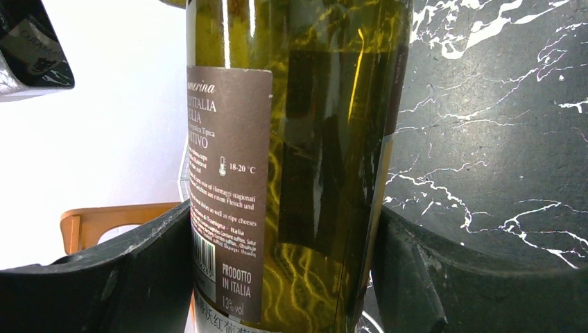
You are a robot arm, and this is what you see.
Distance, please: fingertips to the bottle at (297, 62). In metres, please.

0.08

